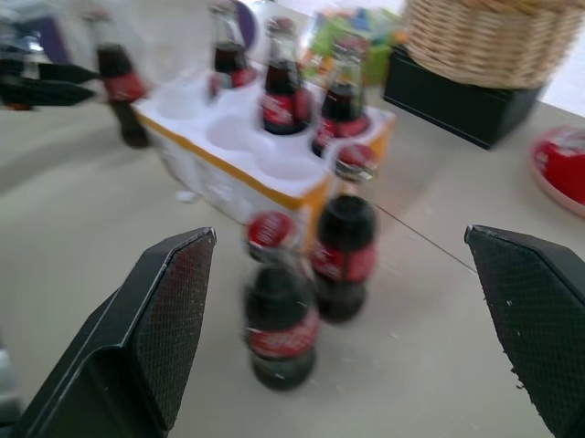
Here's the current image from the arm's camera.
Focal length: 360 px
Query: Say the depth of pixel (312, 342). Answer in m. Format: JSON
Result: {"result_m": 0.256}
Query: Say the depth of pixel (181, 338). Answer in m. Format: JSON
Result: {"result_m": 0.075}
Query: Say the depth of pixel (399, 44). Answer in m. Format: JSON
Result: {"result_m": 0.535}
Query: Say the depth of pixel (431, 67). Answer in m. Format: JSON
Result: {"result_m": 0.451}
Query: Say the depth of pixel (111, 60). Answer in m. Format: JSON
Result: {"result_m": 0.423}
